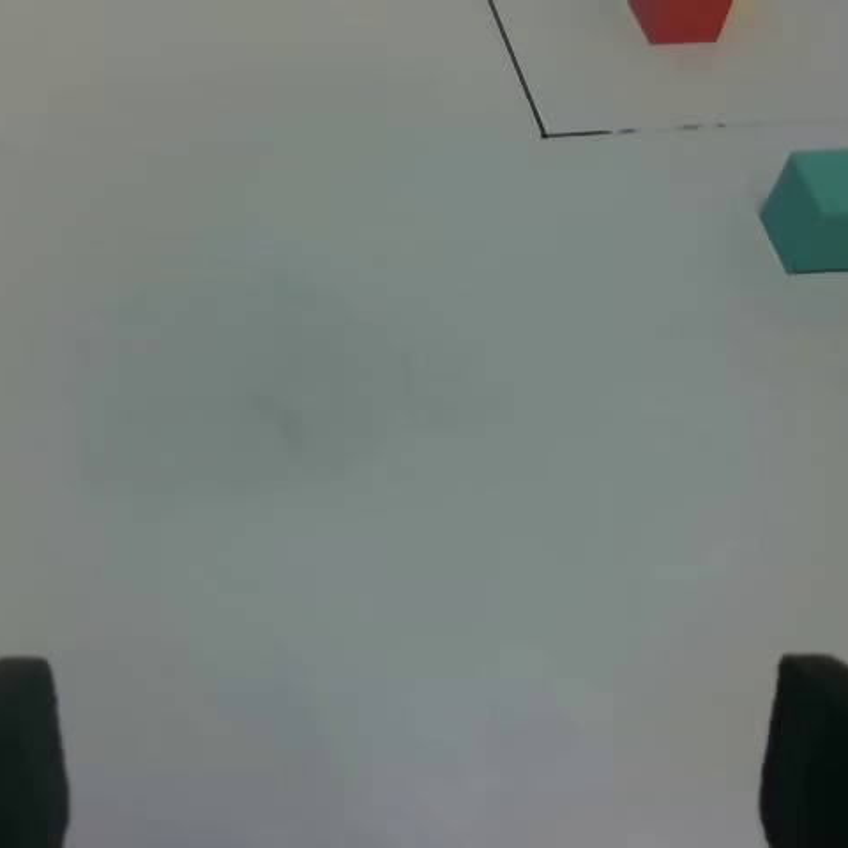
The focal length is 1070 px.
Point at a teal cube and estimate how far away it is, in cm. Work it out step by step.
Position in the image: (832, 211)
Edge pixels: (829, 151), (834, 271)
Apparent span = sqrt((834 - 829)**2 + (271 - 151)**2) = 120 px
True span ~ 5.1 cm
Distance = focal length * true span / apparent span = 1070 * 5.1 / 120 = 45.5 cm
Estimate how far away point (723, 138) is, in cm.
52.5
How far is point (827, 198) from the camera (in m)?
0.451
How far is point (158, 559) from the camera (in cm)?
37.5
